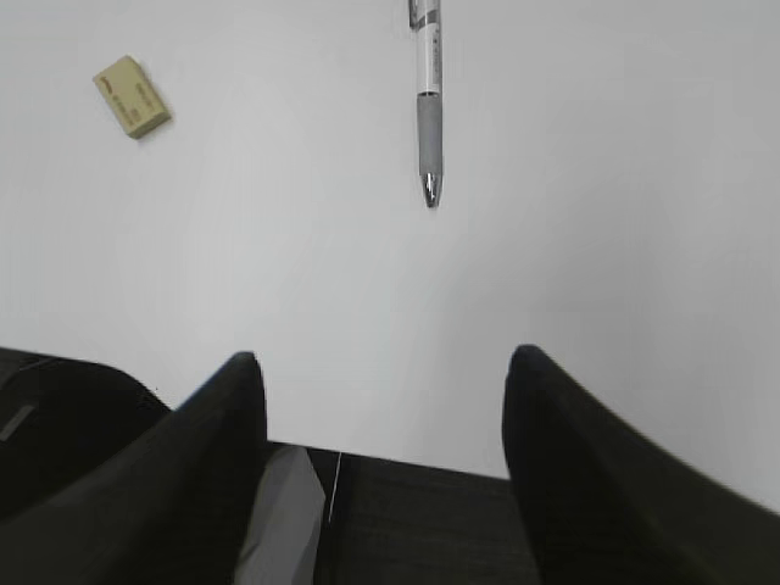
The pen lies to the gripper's right.
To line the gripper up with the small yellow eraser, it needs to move 121 mm to the left.
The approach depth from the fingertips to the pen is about 211 mm.
